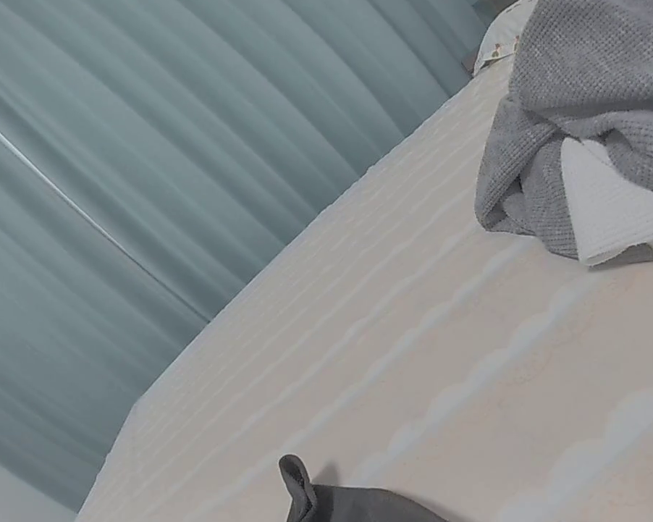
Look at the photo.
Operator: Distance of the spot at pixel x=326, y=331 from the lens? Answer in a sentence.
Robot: The depth is 0.369 meters.
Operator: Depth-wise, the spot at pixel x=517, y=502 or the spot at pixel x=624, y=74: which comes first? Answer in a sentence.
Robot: The spot at pixel x=517, y=502 is nearer.
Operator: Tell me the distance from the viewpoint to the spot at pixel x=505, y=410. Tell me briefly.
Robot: Estimated at 0.148 meters.
